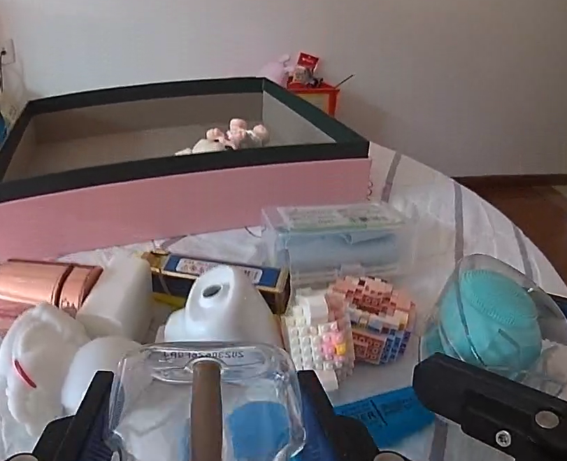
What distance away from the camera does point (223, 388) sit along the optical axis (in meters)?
0.097

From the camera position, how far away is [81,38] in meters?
1.198

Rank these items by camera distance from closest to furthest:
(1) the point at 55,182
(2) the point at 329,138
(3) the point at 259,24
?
(1) the point at 55,182 < (2) the point at 329,138 < (3) the point at 259,24

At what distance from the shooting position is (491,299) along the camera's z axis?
0.140m

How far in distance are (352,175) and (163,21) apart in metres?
1.243

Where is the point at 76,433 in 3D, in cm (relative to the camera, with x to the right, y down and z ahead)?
(-4.4, 4.4, 7.8)

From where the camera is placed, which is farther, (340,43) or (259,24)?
(340,43)

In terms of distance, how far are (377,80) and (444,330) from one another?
1.748 metres

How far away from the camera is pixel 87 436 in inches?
3.06

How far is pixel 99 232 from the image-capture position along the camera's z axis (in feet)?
0.883

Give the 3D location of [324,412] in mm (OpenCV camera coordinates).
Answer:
(11, 43, 96)

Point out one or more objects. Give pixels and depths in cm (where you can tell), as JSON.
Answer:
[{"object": "small toy", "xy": [228, 138], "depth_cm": 35.2}, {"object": "rose-gold cylinder", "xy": [32, 293]}, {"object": "brick toy", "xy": [359, 327]}, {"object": "white rounded case", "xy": [226, 310], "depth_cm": 16.4}, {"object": "clear lidded container", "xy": [340, 238]}, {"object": "open pink box", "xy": [177, 202], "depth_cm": 28.2}]

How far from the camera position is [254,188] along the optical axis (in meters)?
0.299

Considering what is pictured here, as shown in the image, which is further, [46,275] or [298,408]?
[46,275]

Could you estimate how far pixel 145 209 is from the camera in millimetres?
275

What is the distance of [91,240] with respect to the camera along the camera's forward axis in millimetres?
270

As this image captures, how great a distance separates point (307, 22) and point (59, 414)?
1605 millimetres

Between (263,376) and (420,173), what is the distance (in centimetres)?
36.7
